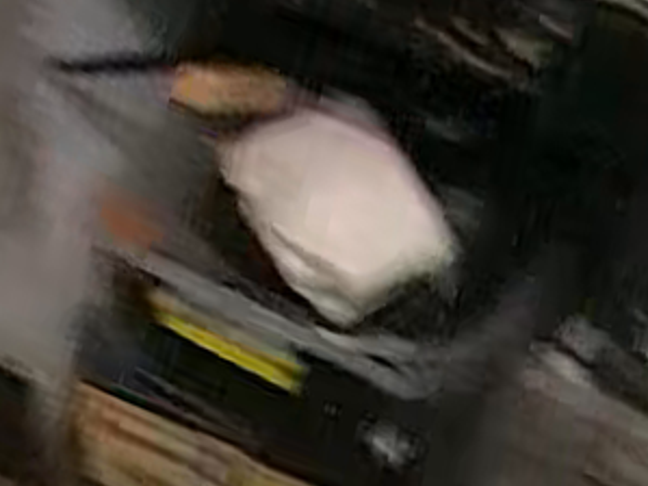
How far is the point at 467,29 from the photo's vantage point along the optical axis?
3.784 ft

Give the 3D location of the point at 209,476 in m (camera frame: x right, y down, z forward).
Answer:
(-0.126, 0.254, 1.702)

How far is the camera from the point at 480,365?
1.506 m

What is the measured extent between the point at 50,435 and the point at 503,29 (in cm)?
85.9

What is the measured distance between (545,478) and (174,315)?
1.623 feet

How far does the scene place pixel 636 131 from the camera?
114.2 centimetres

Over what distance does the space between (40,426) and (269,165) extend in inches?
18.77

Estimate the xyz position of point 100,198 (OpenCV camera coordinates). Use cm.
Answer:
(-21.5, -4.3, 151.1)

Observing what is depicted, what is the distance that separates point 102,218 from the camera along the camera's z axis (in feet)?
5.001

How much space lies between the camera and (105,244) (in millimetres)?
1538

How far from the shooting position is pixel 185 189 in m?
1.463

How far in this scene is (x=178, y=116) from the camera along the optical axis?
1.423 meters

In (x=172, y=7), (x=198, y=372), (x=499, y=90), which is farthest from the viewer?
(x=198, y=372)

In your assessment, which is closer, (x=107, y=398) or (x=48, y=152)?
(x=48, y=152)

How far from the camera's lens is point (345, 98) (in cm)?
148.0

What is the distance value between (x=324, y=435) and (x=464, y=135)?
40.3 centimetres

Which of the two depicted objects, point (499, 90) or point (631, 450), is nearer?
point (499, 90)

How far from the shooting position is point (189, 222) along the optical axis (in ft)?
4.836

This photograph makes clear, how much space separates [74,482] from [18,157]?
0.456 m

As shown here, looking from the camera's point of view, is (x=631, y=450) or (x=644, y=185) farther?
(x=631, y=450)

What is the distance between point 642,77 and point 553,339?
62.9 centimetres

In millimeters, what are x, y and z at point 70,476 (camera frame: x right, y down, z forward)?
(-295, 271, 1811)

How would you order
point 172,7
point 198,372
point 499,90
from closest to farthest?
point 499,90, point 172,7, point 198,372
